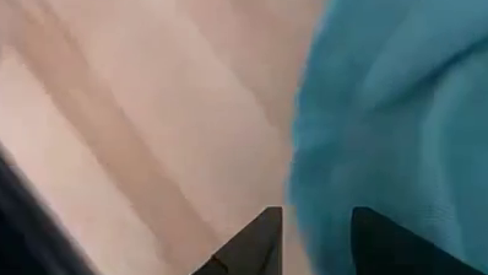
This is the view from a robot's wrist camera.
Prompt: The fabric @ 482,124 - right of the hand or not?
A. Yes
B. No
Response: A

